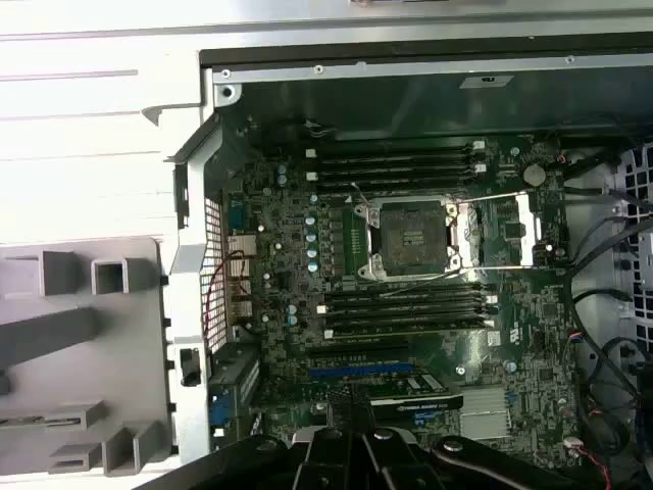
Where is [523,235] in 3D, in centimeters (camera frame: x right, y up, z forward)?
(17.7, 1.2, 35.9)

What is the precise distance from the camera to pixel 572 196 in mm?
384

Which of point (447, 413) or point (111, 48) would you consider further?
point (111, 48)

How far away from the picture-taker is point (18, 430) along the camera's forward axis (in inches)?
14.42

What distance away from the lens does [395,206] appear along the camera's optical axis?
14.31 inches

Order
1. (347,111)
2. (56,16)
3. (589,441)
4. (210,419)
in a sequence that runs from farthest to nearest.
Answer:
1. (56,16)
2. (589,441)
3. (347,111)
4. (210,419)

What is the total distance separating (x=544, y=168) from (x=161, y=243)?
362 mm

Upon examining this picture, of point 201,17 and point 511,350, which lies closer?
point 511,350

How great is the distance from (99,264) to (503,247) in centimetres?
35.4

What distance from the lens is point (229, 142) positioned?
257 mm

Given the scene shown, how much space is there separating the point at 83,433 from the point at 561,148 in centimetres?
52.0

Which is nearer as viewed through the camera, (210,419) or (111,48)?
(210,419)

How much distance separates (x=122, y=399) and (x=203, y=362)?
21.5cm

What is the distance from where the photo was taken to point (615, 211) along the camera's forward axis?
0.381 m

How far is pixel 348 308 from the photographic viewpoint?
1.178 feet

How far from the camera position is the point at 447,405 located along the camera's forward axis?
0.964 feet

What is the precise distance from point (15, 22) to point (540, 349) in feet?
1.907

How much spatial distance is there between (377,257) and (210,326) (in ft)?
0.510

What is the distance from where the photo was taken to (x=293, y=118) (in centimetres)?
29.8

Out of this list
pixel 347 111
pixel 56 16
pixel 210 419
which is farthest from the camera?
pixel 56 16

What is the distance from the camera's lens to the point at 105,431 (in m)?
0.367

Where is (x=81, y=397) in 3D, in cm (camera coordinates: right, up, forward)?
(-22.4, -13.7, 36.9)

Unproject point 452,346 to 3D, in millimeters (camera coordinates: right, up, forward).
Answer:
(115, -87, 363)
